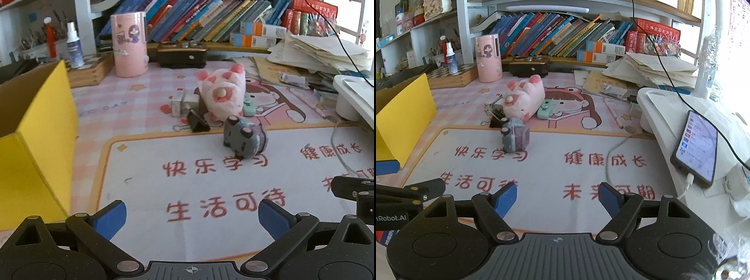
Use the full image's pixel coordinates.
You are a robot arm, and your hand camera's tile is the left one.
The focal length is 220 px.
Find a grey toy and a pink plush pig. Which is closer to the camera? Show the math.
Grey toy: at (245, 139), depth ≈ 26.2 cm
Pink plush pig: at (223, 92), depth ≈ 30.7 cm
Depths: 26.2 < 30.7
Closer to the camera: grey toy
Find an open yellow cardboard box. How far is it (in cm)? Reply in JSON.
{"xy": [16, 158], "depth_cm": 13.6}
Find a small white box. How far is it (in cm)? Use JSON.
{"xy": [177, 103], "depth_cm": 34.2}
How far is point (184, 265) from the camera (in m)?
0.061
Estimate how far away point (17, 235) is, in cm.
6.4
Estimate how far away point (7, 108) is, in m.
0.271
